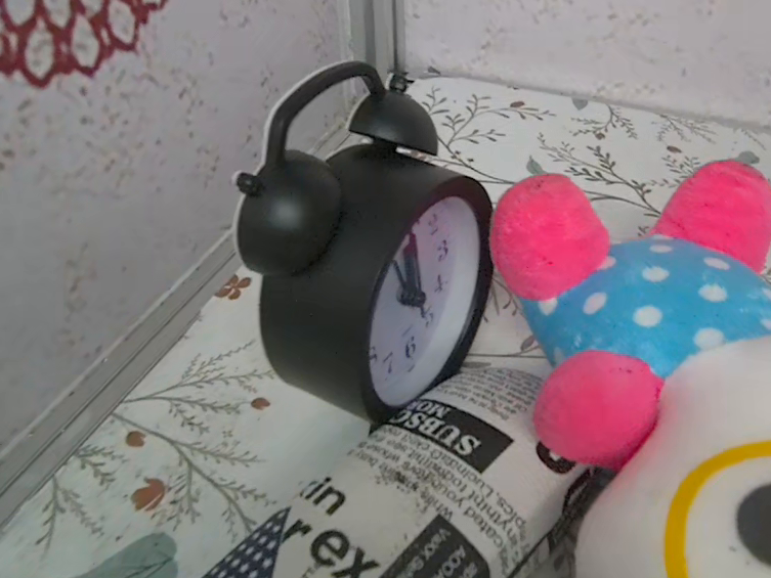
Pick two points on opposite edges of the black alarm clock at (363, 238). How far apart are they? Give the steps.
Real size ≈ 7.8 cm
Edges: (258, 321), (452, 170)
Apparent size = √((452 - 258)² + (321 - 170)²) = 246 px
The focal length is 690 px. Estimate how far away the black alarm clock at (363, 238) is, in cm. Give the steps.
Depth = focal length · real size / apparent size = 690 · 7.8 / 246 = 21.9 cm
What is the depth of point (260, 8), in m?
0.384
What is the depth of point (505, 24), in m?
0.516
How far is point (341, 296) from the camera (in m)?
0.212
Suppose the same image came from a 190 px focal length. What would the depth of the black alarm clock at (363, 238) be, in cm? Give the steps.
Depth = focal length · real size / apparent size = 190 · 7.8 / 246 = 6.0 cm
